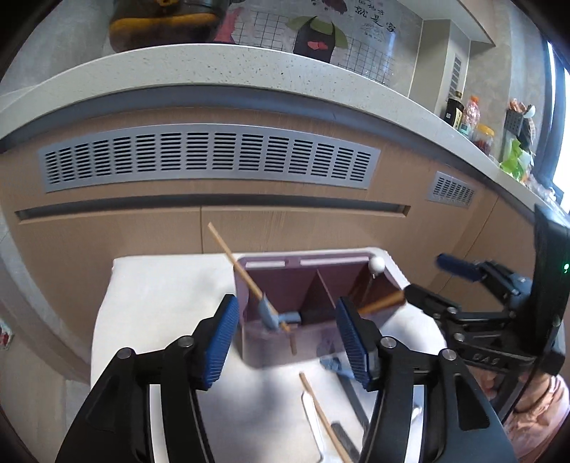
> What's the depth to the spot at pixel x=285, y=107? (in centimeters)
25.6 centimeters
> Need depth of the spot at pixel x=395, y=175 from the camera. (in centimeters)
37.9 centimeters
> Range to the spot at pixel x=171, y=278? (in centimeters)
30.9 centimeters
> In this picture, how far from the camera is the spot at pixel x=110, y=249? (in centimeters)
30.0 centimeters
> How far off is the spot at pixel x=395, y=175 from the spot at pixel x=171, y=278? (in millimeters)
444 millimeters
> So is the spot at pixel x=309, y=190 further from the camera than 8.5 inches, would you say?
Yes
